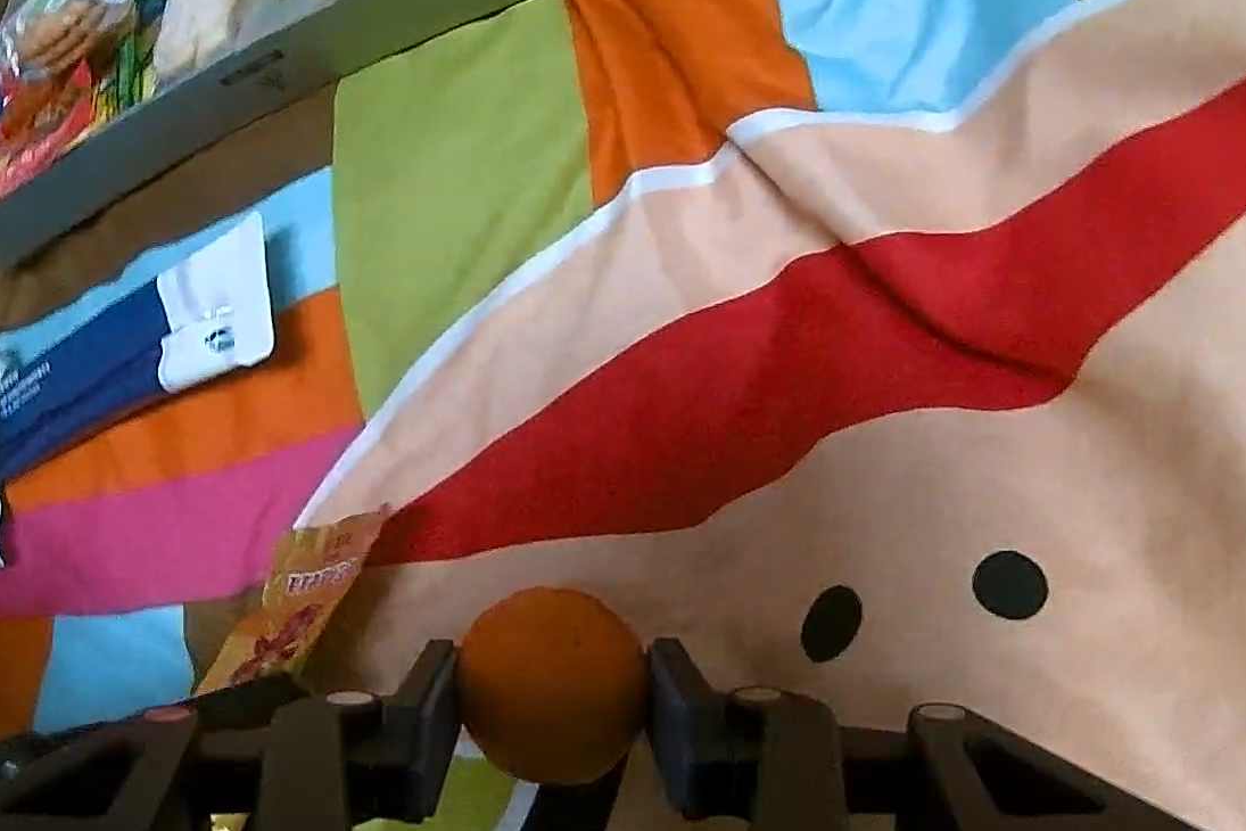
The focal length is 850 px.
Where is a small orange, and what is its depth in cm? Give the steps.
Pixel: (553, 682)
Edges: (551, 589), (551, 786)
Size in the image = 786 - 589 = 197 px
True size ≈ 3.2 cm
Depth = focal length * true size / size in the image = 850 * 3.2 / 197 = 13.8 cm
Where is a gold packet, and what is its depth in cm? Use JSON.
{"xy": [299, 602], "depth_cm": 19.8}
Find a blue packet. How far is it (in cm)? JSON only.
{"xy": [123, 352], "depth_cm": 23.0}
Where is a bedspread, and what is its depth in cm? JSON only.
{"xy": [1056, 466], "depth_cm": 13.6}
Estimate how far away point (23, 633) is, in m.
0.246
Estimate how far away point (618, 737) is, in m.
0.127
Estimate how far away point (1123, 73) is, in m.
0.137
